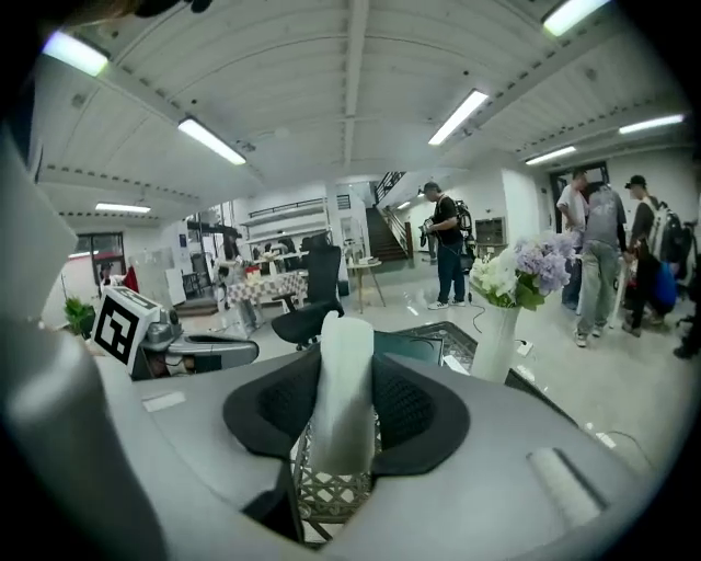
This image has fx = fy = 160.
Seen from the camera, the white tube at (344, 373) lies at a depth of 0.08 m.
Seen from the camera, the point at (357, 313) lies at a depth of 2.44 m.
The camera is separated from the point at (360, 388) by 0.08 m.
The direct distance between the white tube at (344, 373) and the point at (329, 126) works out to 3.03 m.
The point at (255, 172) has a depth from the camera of 2.84 m.
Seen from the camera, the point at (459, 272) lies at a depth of 2.05 m.
